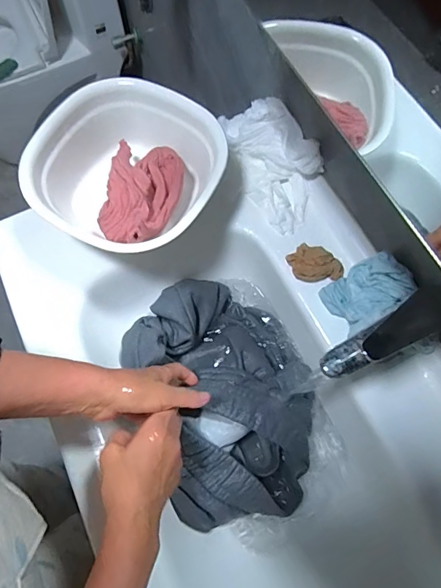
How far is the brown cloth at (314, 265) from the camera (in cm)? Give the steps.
Edge pixels: (287, 263), (341, 263)
Physical span: about 7.4 cm
Span in the image = 341 - 287 = 54 px
Focal length: about 420 px
Distance from the camera = focal length * physical span / span in the image = 420 * 7.4 / 54 = 57.6 cm
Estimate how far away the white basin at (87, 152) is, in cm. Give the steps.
Edge pixels: (48, 115), (201, 211)
Physical span: about 25.1 cm
Span in the image = sqrt((201 - 48)^2 + (211 - 115)^2) = 181 px
Distance from the camera = focal length * physical span / span in the image = 420 * 25.1 / 181 = 58.2 cm
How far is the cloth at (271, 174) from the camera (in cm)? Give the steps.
Edge pixels: (255, 100), (301, 223)
Physical span: about 19.5 cm
Span in the image = sqrt((301 - 255)^2 + (223 - 100)^2) = 131 px
Distance from the camera = focal length * physical span / span in the image = 420 * 19.5 / 131 = 62.5 cm
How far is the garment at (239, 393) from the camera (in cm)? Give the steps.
Edge pixels: (204, 279), (204, 533)
Physical span: about 34.3 cm
Span in the image = 533 - 279 = 254 px
Distance from the camera = focal length * physical span / span in the image = 420 * 34.3 / 254 = 56.7 cm
